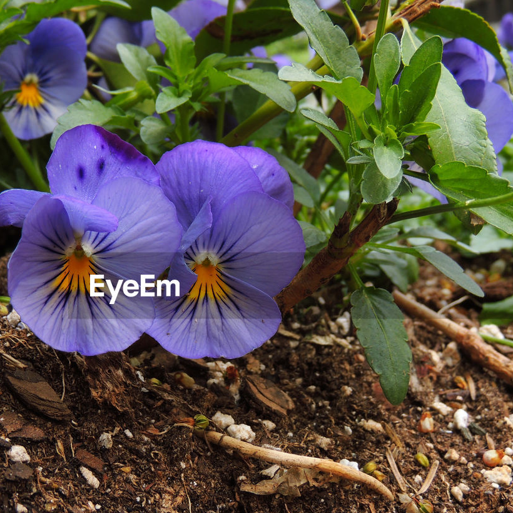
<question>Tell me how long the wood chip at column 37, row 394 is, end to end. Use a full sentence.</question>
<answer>The span of the wood chip at column 37, row 394 along its longest direction is 1.6 centimeters.</answer>
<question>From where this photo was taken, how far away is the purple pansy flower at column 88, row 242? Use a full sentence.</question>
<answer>Along the camera's viewing axis, the purple pansy flower at column 88, row 242 is 18.8 centimeters out.</answer>
